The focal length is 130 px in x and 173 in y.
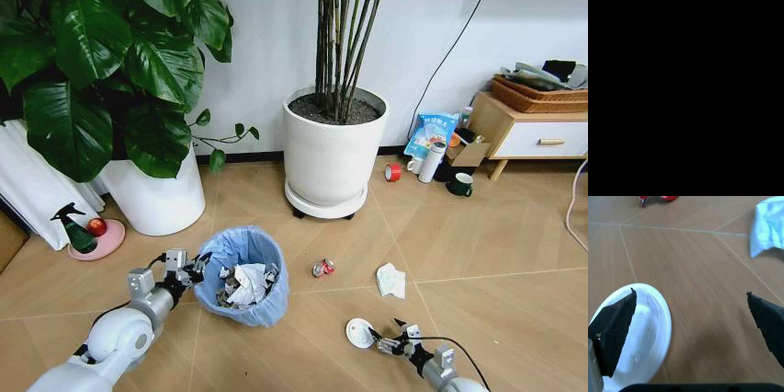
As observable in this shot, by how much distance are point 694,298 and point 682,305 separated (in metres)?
0.02

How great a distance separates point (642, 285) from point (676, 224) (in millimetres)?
135

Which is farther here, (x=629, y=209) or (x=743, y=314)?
(x=629, y=209)

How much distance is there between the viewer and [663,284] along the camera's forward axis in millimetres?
197

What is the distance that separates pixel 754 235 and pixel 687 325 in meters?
0.15

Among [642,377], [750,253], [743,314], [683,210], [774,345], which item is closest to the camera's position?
[774,345]

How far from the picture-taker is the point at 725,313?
0.17 m

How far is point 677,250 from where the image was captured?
0.23m

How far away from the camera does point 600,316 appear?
3.22 inches

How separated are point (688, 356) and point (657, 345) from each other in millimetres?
36

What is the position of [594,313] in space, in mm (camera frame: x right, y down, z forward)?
(-135, 21, 184)

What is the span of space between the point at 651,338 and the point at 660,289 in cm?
6.2

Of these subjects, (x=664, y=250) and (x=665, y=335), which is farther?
(x=664, y=250)

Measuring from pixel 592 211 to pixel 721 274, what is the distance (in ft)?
1.21

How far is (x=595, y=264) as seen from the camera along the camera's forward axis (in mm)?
236

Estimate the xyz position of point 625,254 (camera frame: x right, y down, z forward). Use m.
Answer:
(-0.113, -0.056, 0.240)

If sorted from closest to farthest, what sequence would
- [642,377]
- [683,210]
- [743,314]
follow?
[642,377] → [743,314] → [683,210]

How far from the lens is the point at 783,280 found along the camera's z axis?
0.593 ft

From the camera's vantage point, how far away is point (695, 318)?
0.17 meters

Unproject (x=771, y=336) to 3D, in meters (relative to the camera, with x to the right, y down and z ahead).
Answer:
(0.060, 0.022, 0.095)

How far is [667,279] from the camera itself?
0.20 meters

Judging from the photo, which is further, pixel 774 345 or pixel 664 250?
pixel 664 250

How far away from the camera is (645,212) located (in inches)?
11.97
